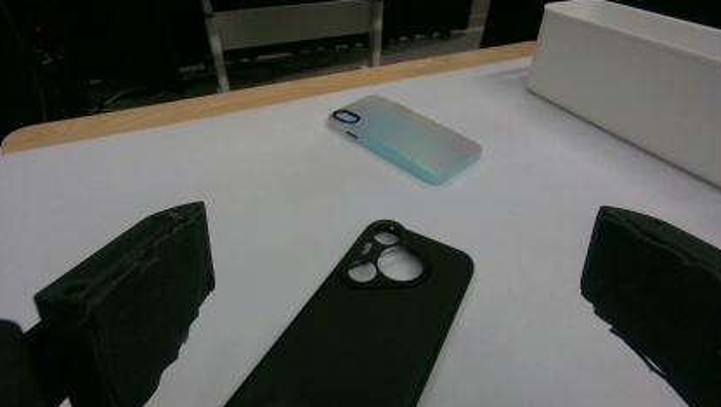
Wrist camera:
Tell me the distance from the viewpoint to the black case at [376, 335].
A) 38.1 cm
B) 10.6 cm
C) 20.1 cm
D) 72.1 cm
C

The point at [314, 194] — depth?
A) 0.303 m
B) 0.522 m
A

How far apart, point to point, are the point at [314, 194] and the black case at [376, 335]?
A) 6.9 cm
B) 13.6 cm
B

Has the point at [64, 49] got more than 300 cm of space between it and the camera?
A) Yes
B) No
B

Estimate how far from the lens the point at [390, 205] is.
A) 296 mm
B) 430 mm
A

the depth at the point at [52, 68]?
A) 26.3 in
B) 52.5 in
B

